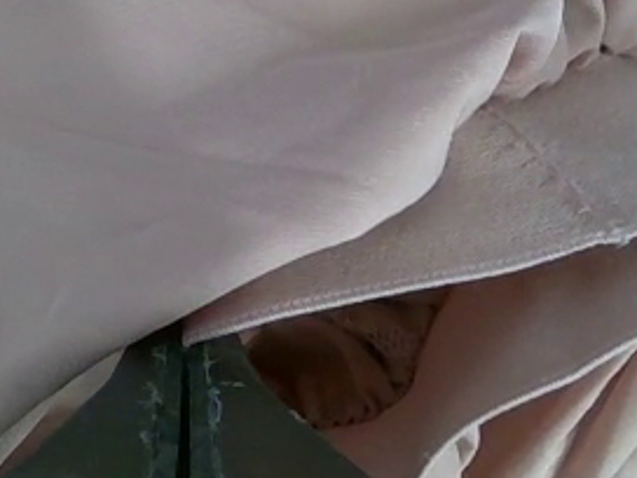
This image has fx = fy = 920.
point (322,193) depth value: 0.149 m
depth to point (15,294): 0.150 m
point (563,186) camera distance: 0.185 m
